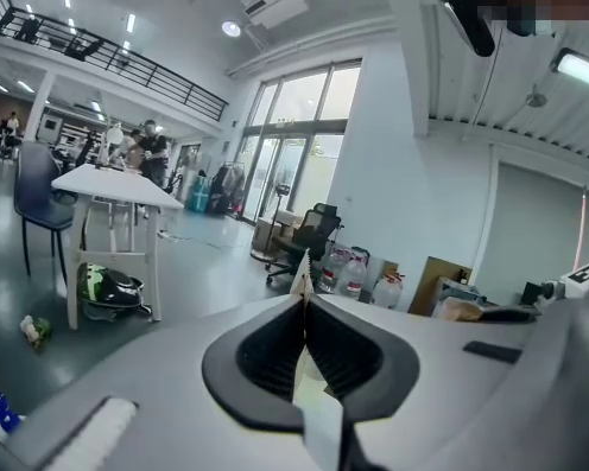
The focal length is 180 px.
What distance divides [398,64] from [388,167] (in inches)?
78.04

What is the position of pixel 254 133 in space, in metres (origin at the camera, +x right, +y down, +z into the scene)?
(-1.069, -2.655, 4.172)

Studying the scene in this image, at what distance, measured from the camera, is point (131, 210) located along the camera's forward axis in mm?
1317

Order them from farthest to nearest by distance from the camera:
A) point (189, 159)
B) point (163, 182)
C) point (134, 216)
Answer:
point (189, 159) → point (163, 182) → point (134, 216)

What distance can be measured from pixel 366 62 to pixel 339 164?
7.174 feet

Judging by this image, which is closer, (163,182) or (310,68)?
(163,182)

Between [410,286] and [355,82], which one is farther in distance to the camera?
[355,82]

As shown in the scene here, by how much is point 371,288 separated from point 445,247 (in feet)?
3.70

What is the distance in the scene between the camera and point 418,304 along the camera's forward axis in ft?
6.74

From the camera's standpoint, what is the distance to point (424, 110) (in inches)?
56.22

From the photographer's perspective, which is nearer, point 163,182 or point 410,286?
point 410,286

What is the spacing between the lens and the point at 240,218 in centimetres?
426.0

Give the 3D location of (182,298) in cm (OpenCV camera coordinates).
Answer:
(-82.2, 48.7, 120.7)

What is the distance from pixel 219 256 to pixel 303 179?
86.36 inches

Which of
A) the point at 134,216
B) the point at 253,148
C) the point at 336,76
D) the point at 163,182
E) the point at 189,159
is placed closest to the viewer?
the point at 134,216

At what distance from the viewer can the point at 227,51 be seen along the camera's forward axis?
358.6 cm

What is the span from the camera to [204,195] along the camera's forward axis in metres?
3.86

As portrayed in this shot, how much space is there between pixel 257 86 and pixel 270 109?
1165 mm

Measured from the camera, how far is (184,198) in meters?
4.49

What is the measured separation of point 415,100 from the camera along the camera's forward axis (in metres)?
1.32

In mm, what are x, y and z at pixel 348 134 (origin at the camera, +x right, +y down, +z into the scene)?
(897, -1645, 2581)

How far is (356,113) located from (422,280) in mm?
2753

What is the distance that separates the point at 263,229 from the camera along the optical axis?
2839mm
